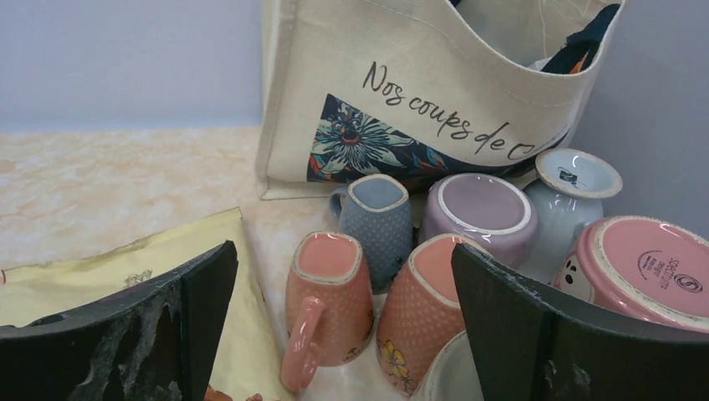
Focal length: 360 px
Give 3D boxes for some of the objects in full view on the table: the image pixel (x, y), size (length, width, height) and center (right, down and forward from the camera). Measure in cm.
pink mug: [328, 300]; [7.7, 5.4, 8.9]; [-2.6, 8.1, 24.8] cm

